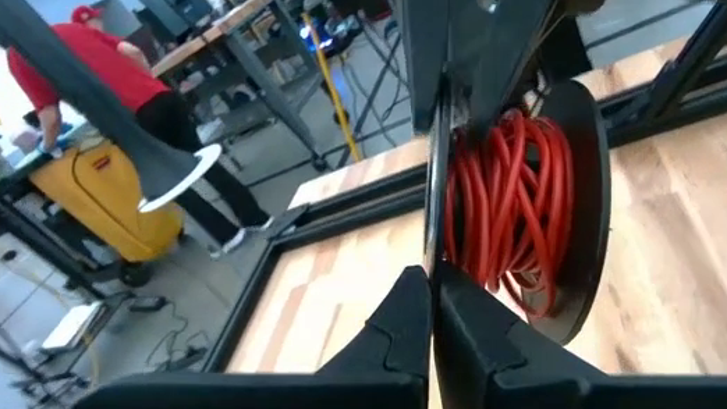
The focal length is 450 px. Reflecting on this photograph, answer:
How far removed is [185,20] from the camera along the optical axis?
3.478 metres

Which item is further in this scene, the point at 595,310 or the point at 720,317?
the point at 595,310

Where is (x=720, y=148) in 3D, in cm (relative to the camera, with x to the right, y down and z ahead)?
(32.1, -5.1, 38.2)

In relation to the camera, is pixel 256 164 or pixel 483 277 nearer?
pixel 483 277

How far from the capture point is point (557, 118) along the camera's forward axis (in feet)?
0.405

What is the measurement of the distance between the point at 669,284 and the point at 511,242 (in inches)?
11.20

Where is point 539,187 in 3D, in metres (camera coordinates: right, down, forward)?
(0.045, -0.004, 0.113)

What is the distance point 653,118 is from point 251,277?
531 mm

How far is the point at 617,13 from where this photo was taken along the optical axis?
2.334 metres

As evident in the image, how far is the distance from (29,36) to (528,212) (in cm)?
190.0

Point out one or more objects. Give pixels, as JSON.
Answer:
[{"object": "cord", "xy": [521, 207]}]

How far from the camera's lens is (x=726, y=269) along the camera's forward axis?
303 mm

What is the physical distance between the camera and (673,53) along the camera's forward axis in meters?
0.520

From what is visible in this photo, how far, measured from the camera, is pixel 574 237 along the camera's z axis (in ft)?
0.361

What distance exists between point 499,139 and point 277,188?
9.810ft

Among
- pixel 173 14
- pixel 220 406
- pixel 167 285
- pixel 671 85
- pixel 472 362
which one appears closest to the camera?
pixel 220 406

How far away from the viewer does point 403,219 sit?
583mm

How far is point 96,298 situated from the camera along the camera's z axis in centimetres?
273.7
